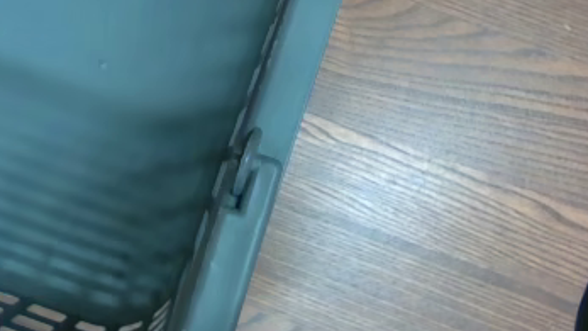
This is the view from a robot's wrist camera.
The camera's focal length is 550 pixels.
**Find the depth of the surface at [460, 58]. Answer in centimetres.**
46.3 cm

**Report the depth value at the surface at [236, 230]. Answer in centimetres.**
16.7 cm

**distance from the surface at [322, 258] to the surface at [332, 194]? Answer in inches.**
2.0 in

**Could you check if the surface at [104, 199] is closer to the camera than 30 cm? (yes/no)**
no

